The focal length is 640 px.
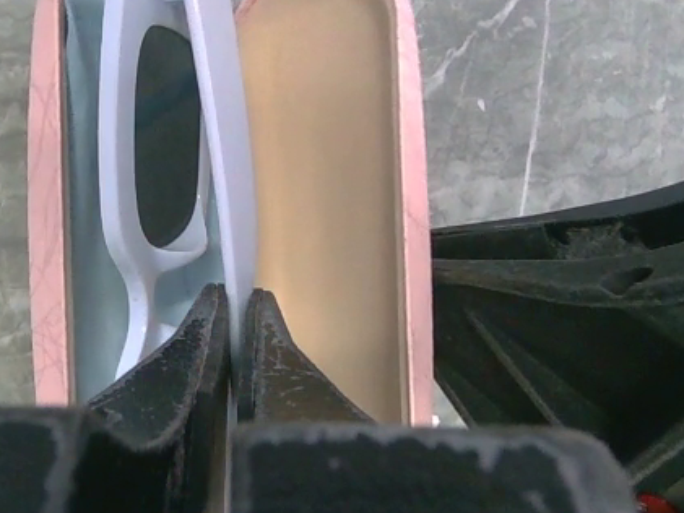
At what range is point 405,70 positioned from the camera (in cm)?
15.1

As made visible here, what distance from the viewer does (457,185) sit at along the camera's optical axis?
0.261 m

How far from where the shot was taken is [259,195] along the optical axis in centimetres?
17.3

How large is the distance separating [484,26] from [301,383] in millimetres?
230

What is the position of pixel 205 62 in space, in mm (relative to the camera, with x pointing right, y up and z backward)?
(-28, 40, -128)

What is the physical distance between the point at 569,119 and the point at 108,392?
0.274 meters

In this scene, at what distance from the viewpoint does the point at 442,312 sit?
167mm

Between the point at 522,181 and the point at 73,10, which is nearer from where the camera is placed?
the point at 73,10

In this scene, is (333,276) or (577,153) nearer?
(333,276)

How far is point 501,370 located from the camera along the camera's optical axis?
0.160m

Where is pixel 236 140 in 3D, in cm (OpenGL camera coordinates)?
(-2.3, 2.5, -13.6)

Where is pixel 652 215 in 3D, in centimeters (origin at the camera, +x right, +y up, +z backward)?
(7.0, 1.0, -15.3)

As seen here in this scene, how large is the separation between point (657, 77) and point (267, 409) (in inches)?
13.64

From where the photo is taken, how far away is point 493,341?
0.515 ft

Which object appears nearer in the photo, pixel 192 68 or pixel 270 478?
pixel 270 478

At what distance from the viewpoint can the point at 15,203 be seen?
163 mm

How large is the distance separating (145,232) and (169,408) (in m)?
0.066

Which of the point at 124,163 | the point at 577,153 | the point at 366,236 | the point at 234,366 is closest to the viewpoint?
the point at 234,366

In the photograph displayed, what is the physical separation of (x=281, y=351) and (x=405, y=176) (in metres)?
0.064

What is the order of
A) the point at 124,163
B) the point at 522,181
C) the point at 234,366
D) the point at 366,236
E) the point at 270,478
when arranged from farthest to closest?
the point at 522,181
the point at 366,236
the point at 124,163
the point at 234,366
the point at 270,478

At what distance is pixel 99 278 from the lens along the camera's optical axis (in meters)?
0.138

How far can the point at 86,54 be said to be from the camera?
13.5cm

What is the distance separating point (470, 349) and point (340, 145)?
61 millimetres
